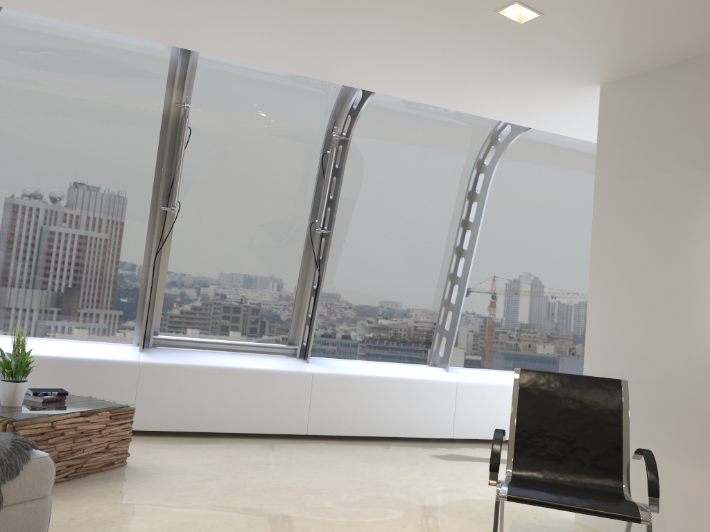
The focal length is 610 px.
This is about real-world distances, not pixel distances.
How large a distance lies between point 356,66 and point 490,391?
3707 millimetres

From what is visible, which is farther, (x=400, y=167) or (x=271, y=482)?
(x=400, y=167)

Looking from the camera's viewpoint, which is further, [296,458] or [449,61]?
[296,458]

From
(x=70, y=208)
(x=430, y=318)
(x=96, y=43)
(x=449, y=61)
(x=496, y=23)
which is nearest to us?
(x=496, y=23)

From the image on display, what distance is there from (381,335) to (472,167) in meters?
1.99

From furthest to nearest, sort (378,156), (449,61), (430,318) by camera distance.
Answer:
1. (430,318)
2. (378,156)
3. (449,61)

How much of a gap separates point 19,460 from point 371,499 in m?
2.17

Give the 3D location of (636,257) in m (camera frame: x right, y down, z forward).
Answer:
(1.75, -0.05, 3.82)

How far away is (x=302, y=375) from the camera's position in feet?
18.8

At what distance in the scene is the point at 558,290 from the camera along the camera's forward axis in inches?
278

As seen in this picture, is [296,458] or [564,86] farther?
[296,458]

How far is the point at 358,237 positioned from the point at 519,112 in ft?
6.67

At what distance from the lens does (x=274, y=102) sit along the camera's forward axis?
5492 mm

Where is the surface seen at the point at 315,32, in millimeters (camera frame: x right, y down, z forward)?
(-248, -1451, 3824)

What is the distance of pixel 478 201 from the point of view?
6.27 metres

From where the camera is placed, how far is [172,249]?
5630 mm

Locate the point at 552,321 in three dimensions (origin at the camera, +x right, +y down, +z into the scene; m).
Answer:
(2.30, 0.64, 7.13)

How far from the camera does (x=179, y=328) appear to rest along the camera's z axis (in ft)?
19.1

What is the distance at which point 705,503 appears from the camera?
130 inches

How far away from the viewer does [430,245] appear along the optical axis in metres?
6.42

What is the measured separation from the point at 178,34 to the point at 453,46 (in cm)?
179

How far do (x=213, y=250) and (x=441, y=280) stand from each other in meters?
2.41

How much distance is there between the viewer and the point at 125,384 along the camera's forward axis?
17.0 feet
